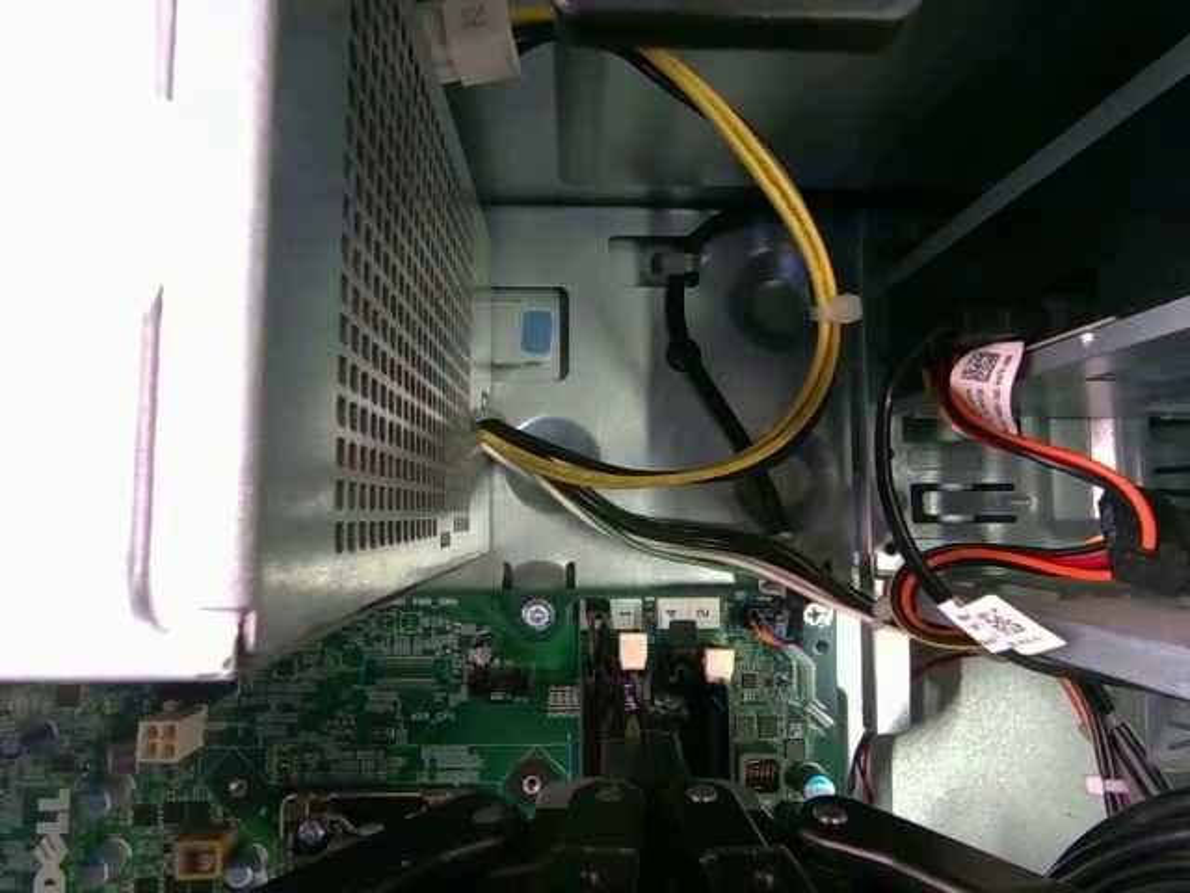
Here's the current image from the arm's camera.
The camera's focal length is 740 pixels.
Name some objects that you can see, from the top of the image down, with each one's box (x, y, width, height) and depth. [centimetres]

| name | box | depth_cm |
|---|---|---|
| yellow cable | [482, 7, 358, 482] | 12.8 |
| black red cable | [874, 331, 284, 316] | 13.7 |
| green motherboard | [0, 592, 846, 301] | 19.0 |

